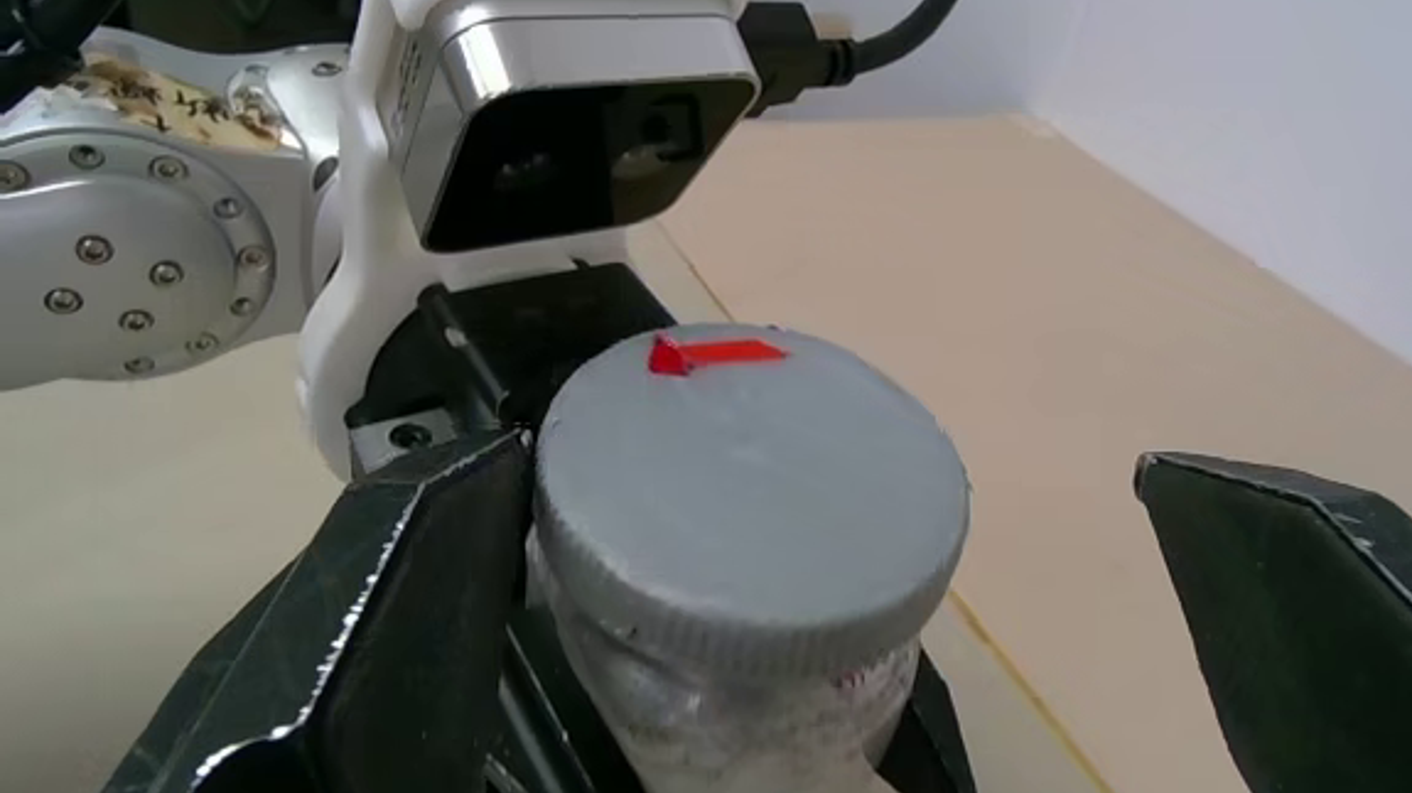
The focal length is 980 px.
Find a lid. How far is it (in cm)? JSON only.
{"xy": [745, 467], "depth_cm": 9.9}
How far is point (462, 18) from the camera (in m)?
0.110
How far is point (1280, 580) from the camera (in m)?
0.078
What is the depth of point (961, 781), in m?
0.129
